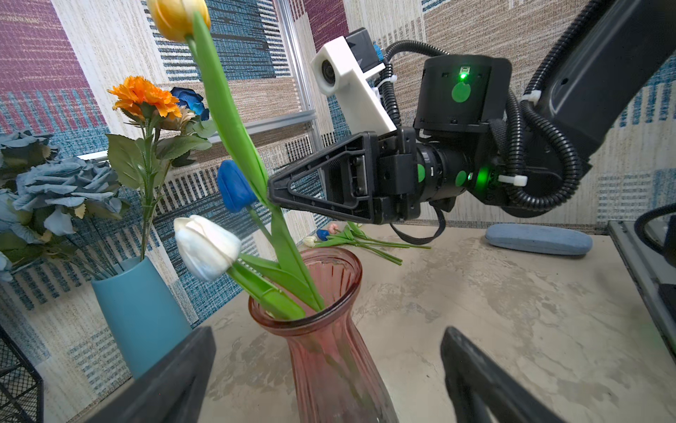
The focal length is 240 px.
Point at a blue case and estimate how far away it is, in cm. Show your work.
Location: (548, 240)
Opposite edges: (537, 252), (540, 225)
Size in the image = √((540 − 537)² + (252 − 225)²) = 27 px
Actual size ≈ 5.1 cm
Depth = focal length × actual size ÷ size in the image = 240 × 5.1 ÷ 27 = 45.3 cm
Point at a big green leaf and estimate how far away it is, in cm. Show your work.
Location: (125, 157)
Opposite edges: (123, 136), (127, 187)
Size in the image = √((127 − 123)² + (187 − 136)²) = 51 px
Actual size ≈ 7.7 cm
Depth = focal length × actual size ÷ size in the image = 240 × 7.7 ÷ 51 = 36.2 cm
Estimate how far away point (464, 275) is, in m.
0.466
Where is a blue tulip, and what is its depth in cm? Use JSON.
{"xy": [188, 97], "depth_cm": 43.9}
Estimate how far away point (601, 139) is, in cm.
19.8
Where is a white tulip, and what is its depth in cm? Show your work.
Location: (210, 247)
Opposite edges: (174, 230), (230, 265)
Size in the image = √((230 − 174)² + (265 − 230)²) = 66 px
Actual size ≈ 4.0 cm
Depth = focal length × actual size ÷ size in the image = 240 × 4.0 ÷ 66 = 14.5 cm
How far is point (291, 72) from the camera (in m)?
0.815
